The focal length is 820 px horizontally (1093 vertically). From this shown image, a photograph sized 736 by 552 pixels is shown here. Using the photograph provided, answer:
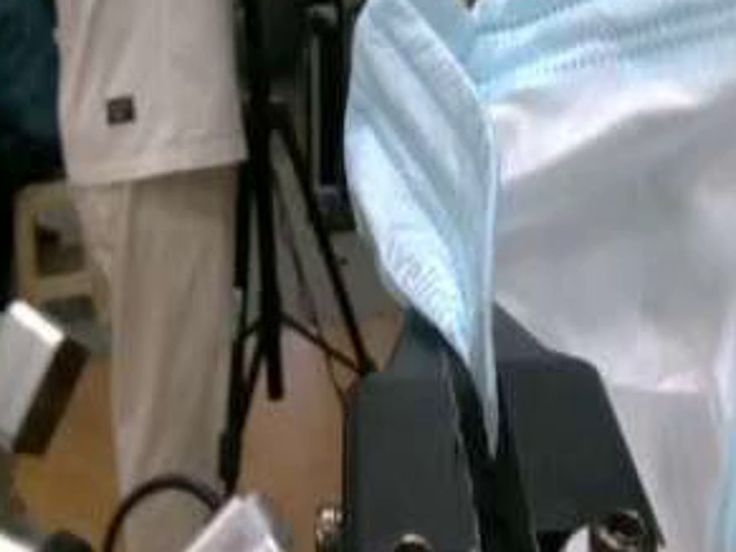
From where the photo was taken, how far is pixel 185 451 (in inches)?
53.08

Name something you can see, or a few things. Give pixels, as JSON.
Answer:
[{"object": "pale blue face mask", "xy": [628, 181]}]

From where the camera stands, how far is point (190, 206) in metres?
1.263

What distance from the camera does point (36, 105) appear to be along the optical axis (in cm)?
282.2

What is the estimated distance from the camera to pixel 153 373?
130.4cm

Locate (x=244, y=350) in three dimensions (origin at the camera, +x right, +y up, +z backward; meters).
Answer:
(-0.223, -0.102, -1.491)

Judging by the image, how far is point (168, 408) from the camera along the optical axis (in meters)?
1.321

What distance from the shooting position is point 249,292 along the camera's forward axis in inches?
59.33

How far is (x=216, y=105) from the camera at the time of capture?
1259mm

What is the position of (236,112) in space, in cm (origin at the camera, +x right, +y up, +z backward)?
(-20.5, 19.1, -129.9)

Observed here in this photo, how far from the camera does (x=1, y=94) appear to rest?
9.150 feet
